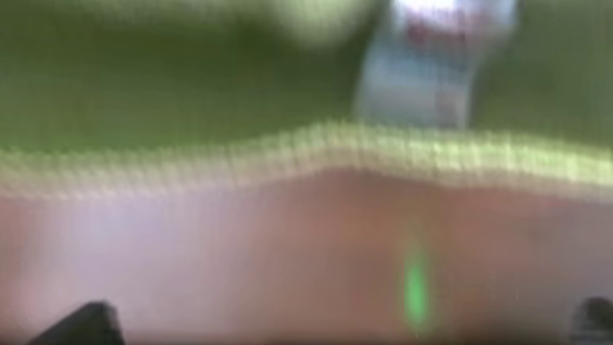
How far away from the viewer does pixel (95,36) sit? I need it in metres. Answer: The camera is 0.120 metres from pixel (95,36).
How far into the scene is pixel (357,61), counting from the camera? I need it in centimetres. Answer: That's 12.7 centimetres.
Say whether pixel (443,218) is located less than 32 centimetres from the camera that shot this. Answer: yes
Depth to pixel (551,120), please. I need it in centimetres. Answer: About 14.7 centimetres from the camera.
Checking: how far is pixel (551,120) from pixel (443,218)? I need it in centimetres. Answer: Around 5.7 centimetres.
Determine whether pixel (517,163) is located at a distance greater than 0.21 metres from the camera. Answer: no
